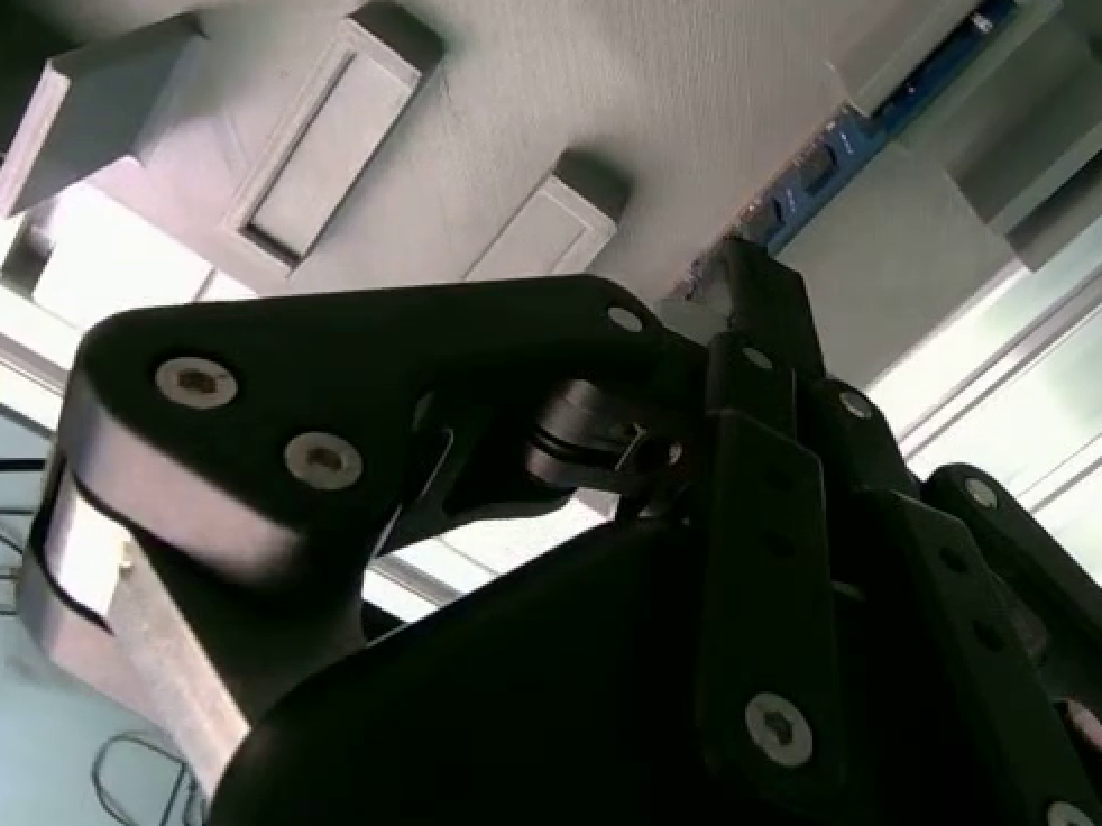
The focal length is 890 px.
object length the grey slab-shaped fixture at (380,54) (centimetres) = 6.0
